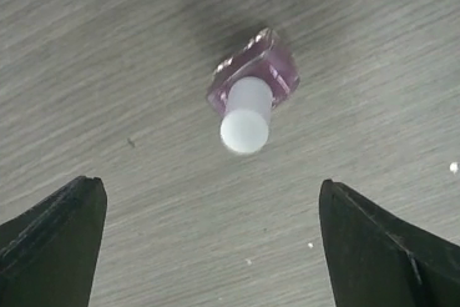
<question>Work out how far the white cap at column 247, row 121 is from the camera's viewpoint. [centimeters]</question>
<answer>15cm</answer>
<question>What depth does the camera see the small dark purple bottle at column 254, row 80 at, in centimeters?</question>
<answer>18cm</answer>
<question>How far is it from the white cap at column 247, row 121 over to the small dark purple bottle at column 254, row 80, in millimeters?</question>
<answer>27mm</answer>
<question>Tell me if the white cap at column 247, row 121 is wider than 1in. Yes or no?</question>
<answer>no</answer>
